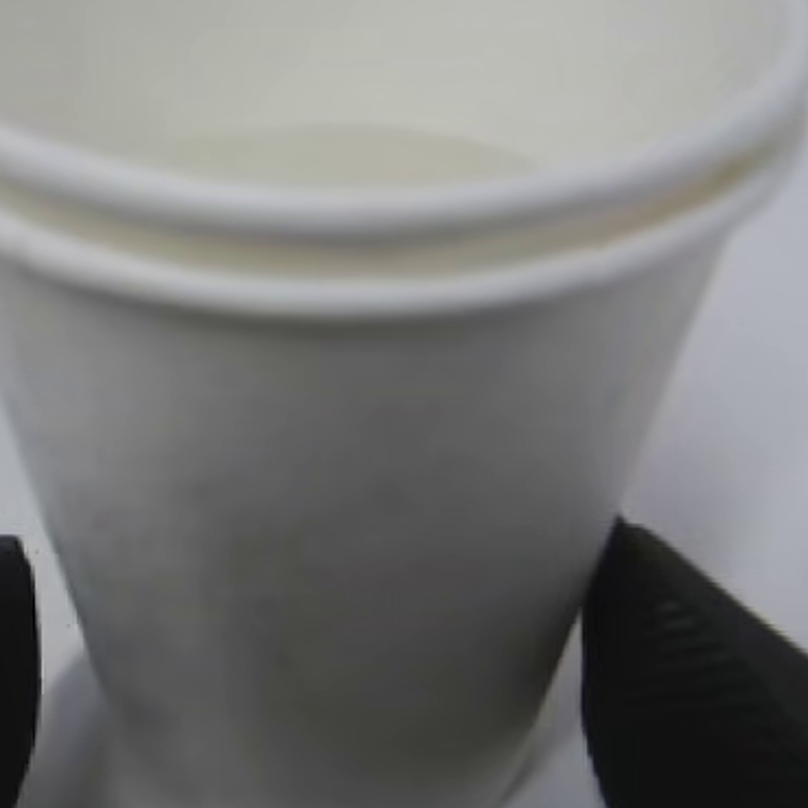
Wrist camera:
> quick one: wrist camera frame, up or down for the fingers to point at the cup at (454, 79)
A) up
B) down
A
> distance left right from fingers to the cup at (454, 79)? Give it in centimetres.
right 1.8 centimetres
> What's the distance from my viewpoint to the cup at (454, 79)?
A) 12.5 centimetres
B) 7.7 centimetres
A
